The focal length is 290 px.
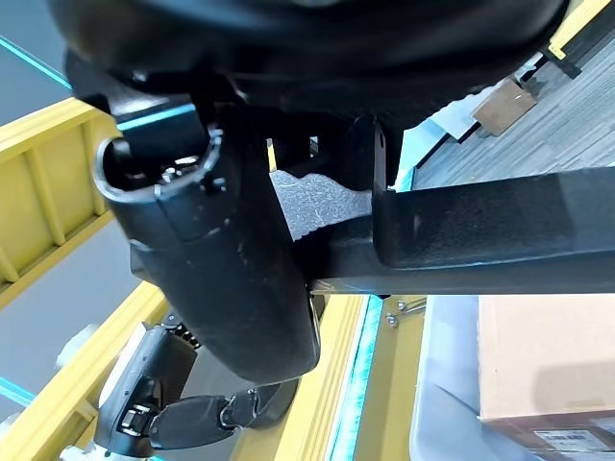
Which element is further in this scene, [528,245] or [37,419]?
[37,419]

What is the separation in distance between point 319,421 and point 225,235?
2.009 ft

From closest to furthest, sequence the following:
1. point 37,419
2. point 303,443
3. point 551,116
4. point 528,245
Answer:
point 528,245 → point 37,419 → point 303,443 → point 551,116

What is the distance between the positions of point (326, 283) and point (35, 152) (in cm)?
74.4

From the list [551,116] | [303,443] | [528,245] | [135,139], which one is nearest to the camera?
[135,139]

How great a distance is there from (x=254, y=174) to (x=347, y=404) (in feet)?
2.316

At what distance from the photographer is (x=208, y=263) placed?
6.2 centimetres

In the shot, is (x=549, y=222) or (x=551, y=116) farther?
(x=551, y=116)

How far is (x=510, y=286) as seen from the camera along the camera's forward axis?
0.083m

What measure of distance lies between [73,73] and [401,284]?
0.088 m

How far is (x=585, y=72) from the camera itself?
1.357m

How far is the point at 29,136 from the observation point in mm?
545

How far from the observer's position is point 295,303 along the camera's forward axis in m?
0.078

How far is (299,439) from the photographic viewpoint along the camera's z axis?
550mm

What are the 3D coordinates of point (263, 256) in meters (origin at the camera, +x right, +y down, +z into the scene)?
(-0.010, 0.005, 0.067)

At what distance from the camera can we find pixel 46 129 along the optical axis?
56.7 centimetres

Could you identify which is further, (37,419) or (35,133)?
(35,133)

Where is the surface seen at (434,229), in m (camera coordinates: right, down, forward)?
(0.037, -0.002, 0.086)

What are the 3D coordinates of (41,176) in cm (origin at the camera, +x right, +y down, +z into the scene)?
(-56.1, -12.7, 60.8)

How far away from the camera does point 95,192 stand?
813 millimetres

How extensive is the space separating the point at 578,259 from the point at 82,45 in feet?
0.375

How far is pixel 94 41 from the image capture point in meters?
0.046

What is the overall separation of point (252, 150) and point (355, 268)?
0.042 metres
